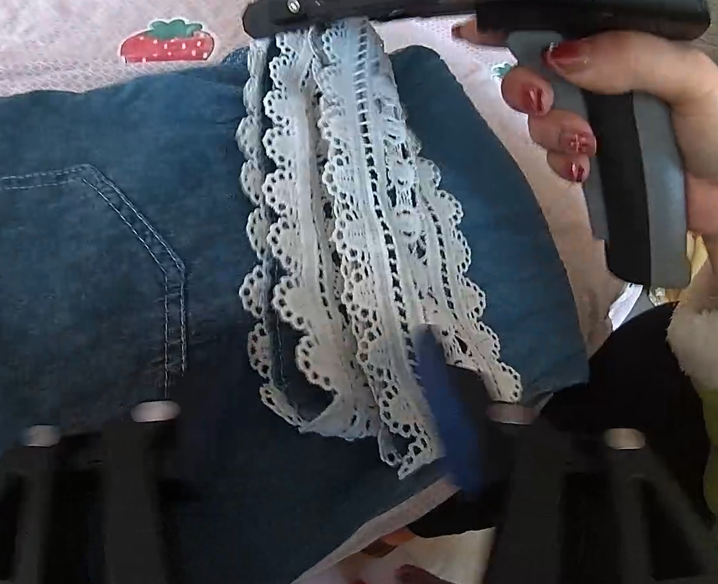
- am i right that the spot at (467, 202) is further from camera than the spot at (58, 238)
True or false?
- true
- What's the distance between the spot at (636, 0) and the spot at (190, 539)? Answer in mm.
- 188 mm
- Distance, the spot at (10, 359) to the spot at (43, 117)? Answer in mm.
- 98 mm
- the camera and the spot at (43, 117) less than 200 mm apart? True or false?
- true
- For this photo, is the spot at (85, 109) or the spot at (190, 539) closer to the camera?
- the spot at (190, 539)
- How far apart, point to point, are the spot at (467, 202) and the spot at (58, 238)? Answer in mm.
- 175 mm
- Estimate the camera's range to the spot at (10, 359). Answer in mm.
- 79 mm
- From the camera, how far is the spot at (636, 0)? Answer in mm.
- 65 mm
